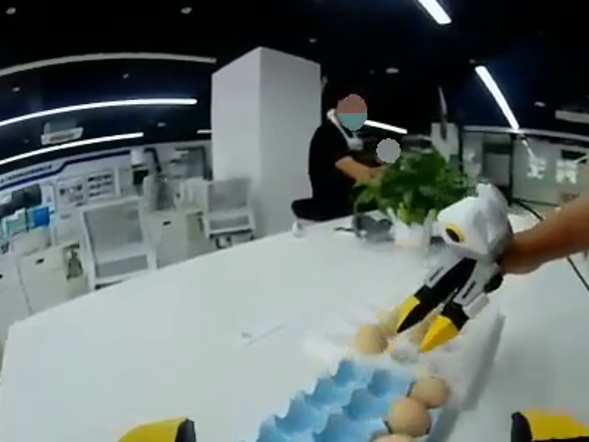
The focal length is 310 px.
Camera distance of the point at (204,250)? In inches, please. 110.9
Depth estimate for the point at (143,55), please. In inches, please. 126.5
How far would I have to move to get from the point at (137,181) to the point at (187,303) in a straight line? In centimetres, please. 653.7
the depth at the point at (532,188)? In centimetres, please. 459.3
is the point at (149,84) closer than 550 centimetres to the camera Yep
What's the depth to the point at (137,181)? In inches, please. 245.0
